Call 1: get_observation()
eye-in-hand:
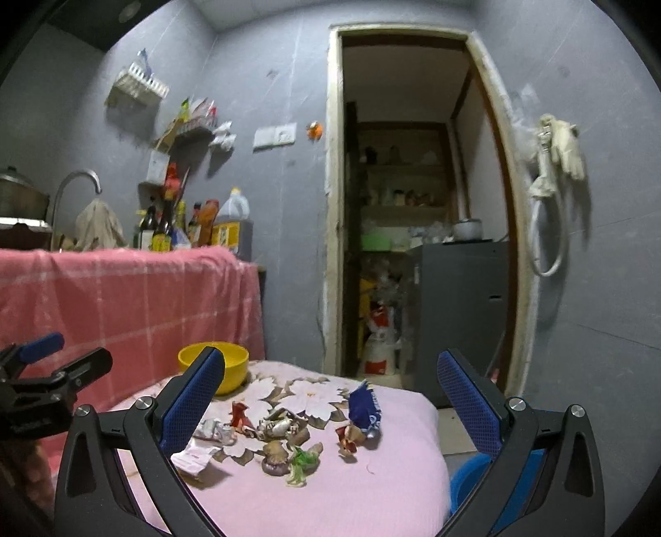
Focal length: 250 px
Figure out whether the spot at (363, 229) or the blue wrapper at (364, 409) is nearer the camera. the blue wrapper at (364, 409)
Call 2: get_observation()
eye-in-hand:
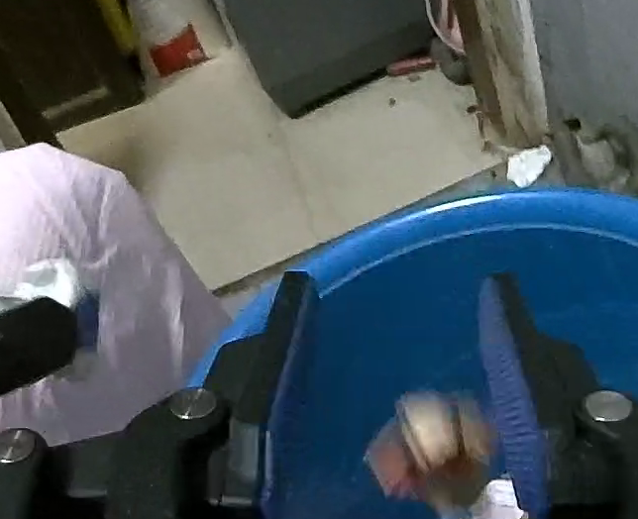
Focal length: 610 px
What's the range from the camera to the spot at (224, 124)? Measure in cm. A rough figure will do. about 132 centimeters
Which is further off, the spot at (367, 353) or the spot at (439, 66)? the spot at (439, 66)
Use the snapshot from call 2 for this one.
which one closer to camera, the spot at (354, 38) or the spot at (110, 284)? the spot at (110, 284)
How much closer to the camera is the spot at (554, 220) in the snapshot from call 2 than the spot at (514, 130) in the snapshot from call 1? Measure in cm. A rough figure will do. 34 centimeters
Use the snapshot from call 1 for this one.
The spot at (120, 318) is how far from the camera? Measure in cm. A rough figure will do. about 31 centimeters
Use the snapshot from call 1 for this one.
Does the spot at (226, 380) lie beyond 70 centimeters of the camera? no
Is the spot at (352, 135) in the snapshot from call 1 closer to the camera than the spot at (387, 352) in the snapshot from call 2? no
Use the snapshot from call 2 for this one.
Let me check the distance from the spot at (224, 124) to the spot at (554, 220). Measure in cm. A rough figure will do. about 112 centimeters
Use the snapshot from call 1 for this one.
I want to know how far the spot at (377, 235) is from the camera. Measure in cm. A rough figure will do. about 195 centimeters
